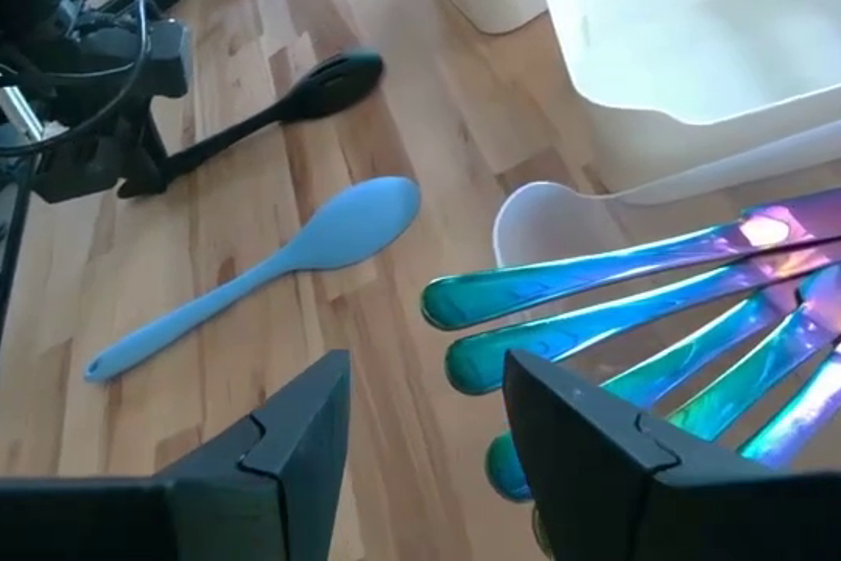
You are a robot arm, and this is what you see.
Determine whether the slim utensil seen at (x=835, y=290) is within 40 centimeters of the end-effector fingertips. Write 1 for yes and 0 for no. 1
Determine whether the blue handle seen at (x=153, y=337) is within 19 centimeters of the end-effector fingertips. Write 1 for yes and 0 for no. 0
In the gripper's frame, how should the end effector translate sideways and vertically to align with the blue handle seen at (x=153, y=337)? 17.7 centimeters left / 10.7 centimeters down
